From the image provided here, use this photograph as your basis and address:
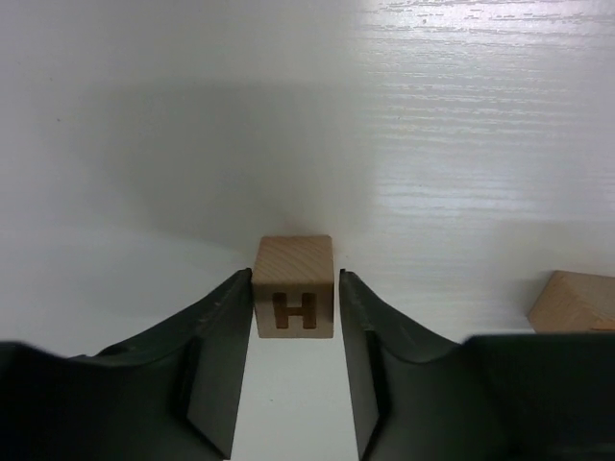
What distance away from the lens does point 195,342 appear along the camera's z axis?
3.05 inches

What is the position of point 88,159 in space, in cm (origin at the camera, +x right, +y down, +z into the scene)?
(-8.4, -2.7, 14.0)

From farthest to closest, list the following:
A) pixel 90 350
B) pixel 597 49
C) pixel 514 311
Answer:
pixel 90 350, pixel 514 311, pixel 597 49

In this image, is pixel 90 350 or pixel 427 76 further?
pixel 90 350

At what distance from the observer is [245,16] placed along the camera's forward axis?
0.115 m

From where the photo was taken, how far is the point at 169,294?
0.175 m

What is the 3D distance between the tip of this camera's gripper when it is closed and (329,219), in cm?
2.7

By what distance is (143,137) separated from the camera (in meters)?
0.135

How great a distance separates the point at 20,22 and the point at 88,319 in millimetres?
130

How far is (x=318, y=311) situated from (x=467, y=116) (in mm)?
87

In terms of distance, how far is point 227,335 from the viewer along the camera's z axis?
0.328 feet

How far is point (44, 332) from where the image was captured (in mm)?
191

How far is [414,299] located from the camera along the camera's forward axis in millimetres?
173

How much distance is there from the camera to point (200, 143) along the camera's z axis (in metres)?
0.136

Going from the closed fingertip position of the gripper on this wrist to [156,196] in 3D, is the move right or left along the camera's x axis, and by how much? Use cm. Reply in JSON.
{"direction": "left", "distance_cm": 5.4}

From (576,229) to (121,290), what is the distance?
20.0 cm

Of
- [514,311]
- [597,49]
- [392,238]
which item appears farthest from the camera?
[514,311]

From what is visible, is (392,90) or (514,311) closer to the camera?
(392,90)

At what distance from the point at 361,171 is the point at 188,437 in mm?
102

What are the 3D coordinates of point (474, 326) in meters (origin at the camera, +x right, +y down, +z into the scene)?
(0.079, 0.046, 0.182)

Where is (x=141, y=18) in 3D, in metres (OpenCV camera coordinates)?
(-0.052, -0.066, 0.115)

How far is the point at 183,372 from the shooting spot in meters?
0.068

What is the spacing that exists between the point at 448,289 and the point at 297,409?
0.118 m

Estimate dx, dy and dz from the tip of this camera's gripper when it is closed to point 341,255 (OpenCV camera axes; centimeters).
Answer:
(2.0, -0.8, 1.2)

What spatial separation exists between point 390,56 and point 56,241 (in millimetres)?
154

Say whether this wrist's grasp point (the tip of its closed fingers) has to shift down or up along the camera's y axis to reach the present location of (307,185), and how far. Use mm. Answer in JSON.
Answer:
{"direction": "up", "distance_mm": 36}

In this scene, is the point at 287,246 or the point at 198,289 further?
the point at 198,289
